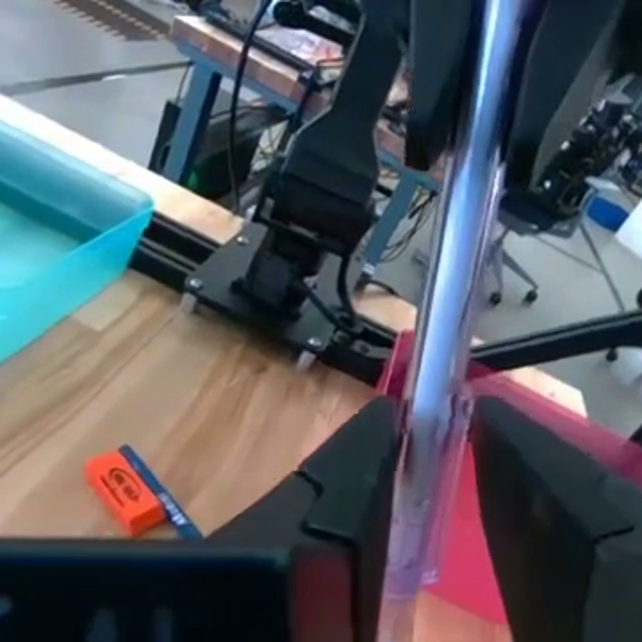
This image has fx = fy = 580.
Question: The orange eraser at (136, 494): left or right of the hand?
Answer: left

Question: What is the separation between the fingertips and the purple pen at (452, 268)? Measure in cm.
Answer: 3.2 centimeters

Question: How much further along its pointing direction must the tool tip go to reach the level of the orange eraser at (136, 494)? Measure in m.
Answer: 0.172 meters

